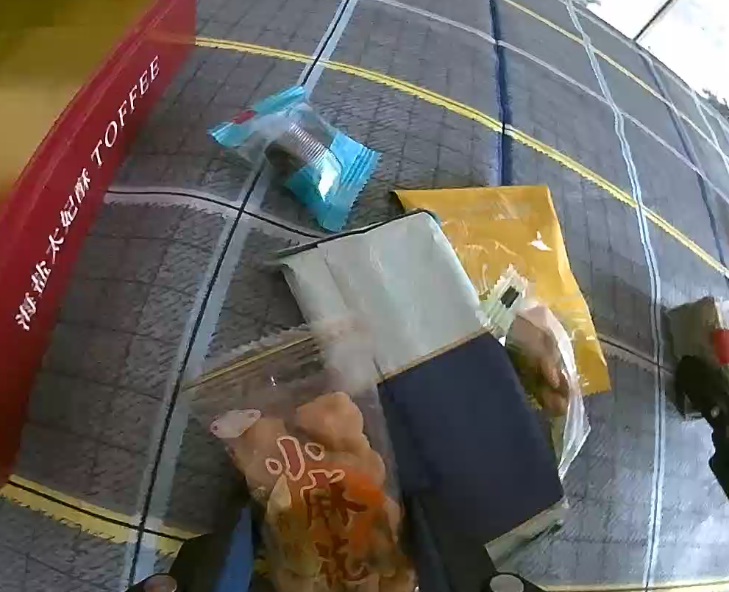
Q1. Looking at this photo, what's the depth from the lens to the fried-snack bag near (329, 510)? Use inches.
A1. Roughly 4.0in from the viewpoint.

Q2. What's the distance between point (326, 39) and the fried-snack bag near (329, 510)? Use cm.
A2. Close to 23.3cm.

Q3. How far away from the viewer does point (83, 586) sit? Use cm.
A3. Approximately 9.1cm.

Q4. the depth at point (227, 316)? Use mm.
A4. The depth is 140mm.

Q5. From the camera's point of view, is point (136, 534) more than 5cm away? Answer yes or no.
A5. Yes

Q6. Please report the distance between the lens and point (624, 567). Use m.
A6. About 0.143m.

